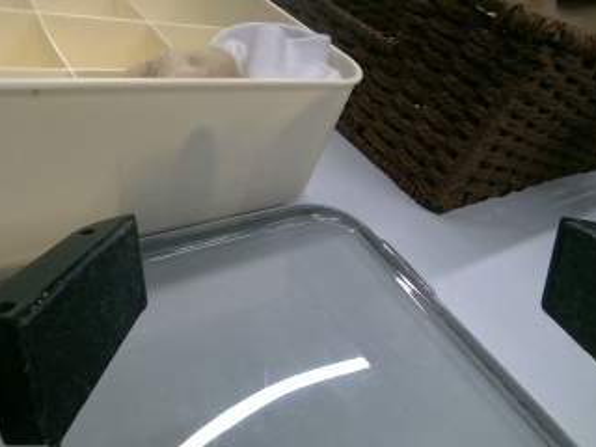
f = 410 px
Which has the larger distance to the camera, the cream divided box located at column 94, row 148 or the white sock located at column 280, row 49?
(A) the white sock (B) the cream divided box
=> A
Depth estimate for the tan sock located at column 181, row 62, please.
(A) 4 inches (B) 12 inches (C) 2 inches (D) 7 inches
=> D
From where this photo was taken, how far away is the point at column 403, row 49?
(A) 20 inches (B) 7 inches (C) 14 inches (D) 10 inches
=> D
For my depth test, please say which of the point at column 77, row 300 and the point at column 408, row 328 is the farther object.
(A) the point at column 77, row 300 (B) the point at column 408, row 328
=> B
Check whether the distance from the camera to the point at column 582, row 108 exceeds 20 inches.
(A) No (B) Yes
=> A
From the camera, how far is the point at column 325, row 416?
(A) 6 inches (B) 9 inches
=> A
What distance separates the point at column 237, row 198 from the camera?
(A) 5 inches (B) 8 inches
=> B
